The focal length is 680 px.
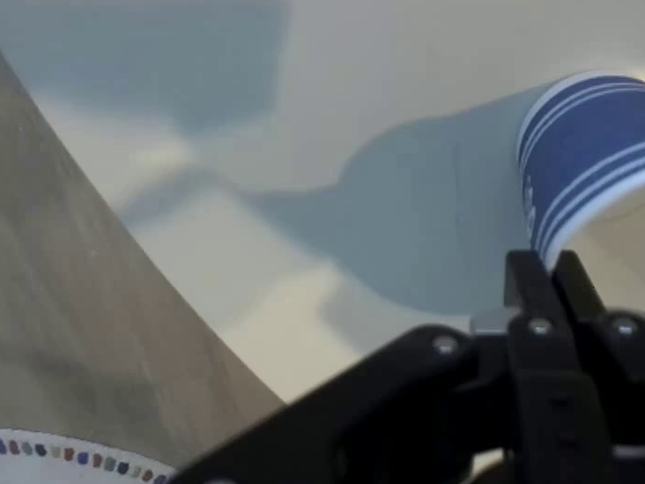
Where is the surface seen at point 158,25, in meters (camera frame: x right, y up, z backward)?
(-0.058, 0.078, -0.253)

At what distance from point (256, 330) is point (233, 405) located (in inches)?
45.98

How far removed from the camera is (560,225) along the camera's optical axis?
0.155 meters

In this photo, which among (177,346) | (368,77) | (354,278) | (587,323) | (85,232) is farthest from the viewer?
(177,346)

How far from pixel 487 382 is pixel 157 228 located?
205 mm

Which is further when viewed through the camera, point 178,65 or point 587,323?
point 178,65

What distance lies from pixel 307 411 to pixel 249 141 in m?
0.183

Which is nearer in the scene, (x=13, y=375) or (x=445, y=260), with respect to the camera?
(x=445, y=260)

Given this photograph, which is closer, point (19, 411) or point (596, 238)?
point (596, 238)

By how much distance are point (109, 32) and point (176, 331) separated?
114.5 cm

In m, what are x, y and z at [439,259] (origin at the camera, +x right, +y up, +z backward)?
(0.051, -0.008, -0.293)

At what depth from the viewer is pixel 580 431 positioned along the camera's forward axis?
0.088 metres

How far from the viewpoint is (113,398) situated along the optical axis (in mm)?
1458

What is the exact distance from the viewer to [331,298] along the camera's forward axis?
30.9cm

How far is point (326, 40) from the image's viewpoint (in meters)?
0.248

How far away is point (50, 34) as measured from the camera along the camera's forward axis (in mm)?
259

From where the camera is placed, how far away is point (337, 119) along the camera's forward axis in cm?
26.4

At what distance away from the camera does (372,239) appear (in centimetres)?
29.0

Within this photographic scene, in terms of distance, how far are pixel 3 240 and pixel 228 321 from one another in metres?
1.093

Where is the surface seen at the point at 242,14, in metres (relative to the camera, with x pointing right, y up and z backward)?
(-0.028, 0.081, -0.247)

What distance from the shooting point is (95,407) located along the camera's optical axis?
4.836ft

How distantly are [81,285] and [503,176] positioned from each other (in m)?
1.171

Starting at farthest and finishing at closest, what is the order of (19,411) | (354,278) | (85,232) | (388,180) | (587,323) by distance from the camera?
1. (19,411)
2. (85,232)
3. (354,278)
4. (388,180)
5. (587,323)
